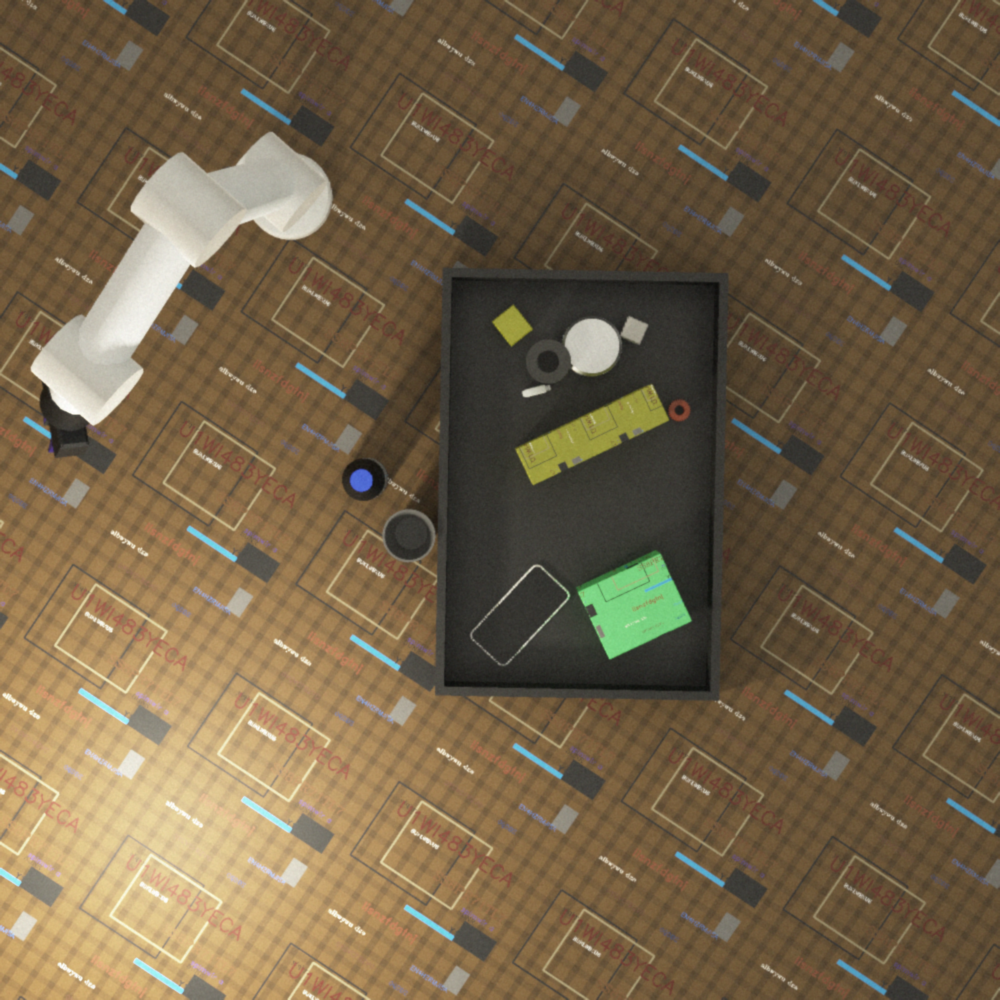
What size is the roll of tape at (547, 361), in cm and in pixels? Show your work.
Physical size: about 6.1 cm
Edge pixels: (532, 346), (563, 376)
Apparent size = sqrt((563 - 532)^2 + (376 - 346)^2) = 43 px
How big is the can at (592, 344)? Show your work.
Physical size: about 8.3 cm
Edge pixels: (583, 317), (602, 373)
Apparent size = sqrt((602 - 583)^2 + (373 - 317)^2) = 59 px
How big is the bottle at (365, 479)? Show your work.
Physical size: about 6.3 cm
Edge pixels: (342, 479), (387, 479)
Apparent size = 387 - 342 = 45 px
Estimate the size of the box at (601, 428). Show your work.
Physical size: about 20.4 cm
Edge pixels: (524, 466), (660, 401)
Apparent size = sqrt((660 - 524)^2 + (466 - 401)^2) = 151 px
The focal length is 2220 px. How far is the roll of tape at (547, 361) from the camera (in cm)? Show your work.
Depth = focal length * physical size / apparent size = 2220 * 6.1 / 43 = 314.9 cm
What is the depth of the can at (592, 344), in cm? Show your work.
Depth = focal length * physical size / apparent size = 2220 * 8.3 / 59 = 312.3 cm
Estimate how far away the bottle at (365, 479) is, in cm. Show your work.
Depth = focal length * physical size / apparent size = 2220 * 6.3 / 45 = 310.8 cm
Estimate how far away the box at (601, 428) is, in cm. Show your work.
Depth = focal length * physical size / apparent size = 2220 * 20.4 / 151 = 299.9 cm
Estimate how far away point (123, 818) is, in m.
3.206
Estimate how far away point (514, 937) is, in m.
3.212
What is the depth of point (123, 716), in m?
3.202
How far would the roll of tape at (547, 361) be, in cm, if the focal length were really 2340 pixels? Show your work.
Depth = focal length * physical size / apparent size = 2340 * 6.1 / 43 = 332.0 cm
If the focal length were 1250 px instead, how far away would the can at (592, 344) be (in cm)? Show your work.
Depth = focal length * physical size / apparent size = 1250 * 8.3 / 59 = 175.8 cm
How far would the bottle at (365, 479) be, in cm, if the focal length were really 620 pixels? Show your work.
Depth = focal length * physical size / apparent size = 620 * 6.3 / 45 = 86.8 cm
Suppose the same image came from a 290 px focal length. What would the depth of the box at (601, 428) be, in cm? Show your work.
Depth = focal length * physical size / apparent size = 290 * 20.4 / 151 = 39.2 cm
